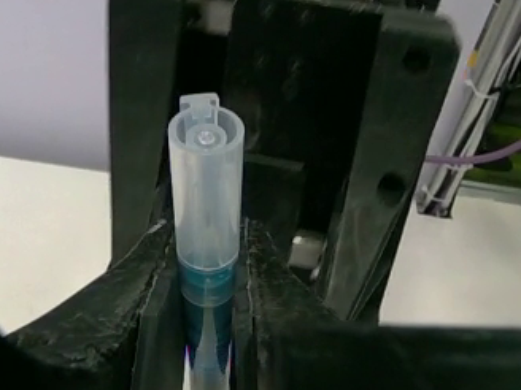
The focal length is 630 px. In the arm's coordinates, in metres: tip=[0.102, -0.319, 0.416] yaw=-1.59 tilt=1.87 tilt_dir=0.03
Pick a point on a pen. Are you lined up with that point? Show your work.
Pen: pixel (207, 191)
Going straight down, the gripper lands: below the image
Error right in the image ~ -0.004 m
Error up in the image ~ -0.031 m, ignoring height (the point only appears above the landing spot because of the viewpoint)
Image right, in the arm's axes = (cos(yaw), sin(yaw)) = (cos(-1.59), sin(-1.59)) = (-0.019, -1.000)
Image up, in the arm's axes = (-sin(yaw), cos(yaw)) = (1.000, -0.019)
Move = error right * image right + error up * image up = -0.004 * (-0.019, -1.000) + (-0.031) * (1.000, -0.019) = (-0.031, 0.005) m
New position = tip + move = (0.102, -0.319) + (-0.031, 0.005) = (0.071, -0.314) m
Length of the move = sqrt((-0.031)**2 + 0.005**2) = 0.031 m
Lined up (within 0.02 m)? 0.031 >= 0.02, so no
